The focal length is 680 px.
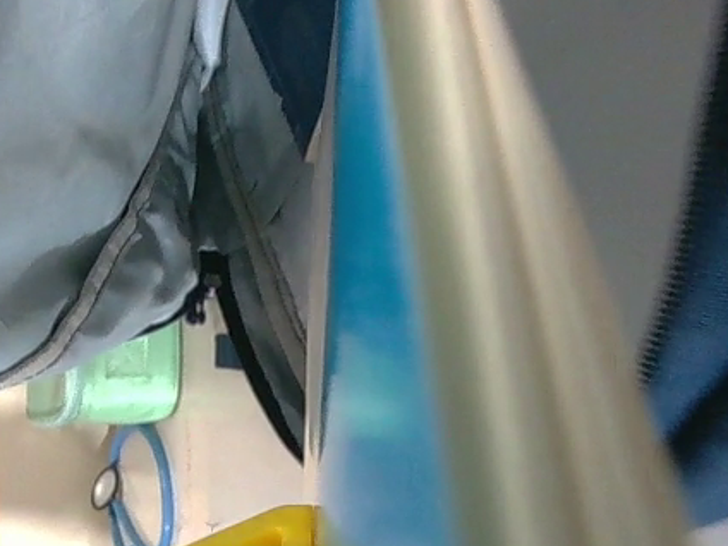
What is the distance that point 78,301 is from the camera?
252mm

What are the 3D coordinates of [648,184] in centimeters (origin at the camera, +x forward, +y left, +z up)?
(21.8, -8.8, 2.7)

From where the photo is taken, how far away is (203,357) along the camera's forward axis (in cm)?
51.5

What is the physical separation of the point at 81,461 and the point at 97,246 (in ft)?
1.764

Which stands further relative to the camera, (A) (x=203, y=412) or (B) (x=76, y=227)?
(A) (x=203, y=412)

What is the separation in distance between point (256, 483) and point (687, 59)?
339 mm

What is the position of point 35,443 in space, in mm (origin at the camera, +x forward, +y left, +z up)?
(688, 352, -183)

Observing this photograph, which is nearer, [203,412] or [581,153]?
[581,153]

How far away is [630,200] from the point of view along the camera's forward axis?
0.222m

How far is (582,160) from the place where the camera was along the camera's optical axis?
0.771 ft

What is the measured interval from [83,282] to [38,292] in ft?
0.094

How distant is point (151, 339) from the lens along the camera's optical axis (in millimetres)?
537

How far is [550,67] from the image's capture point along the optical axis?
24.7 centimetres

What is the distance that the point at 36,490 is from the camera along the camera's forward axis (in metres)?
0.683

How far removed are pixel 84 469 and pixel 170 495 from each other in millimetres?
219

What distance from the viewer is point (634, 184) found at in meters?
0.222

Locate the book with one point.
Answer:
[426,320]
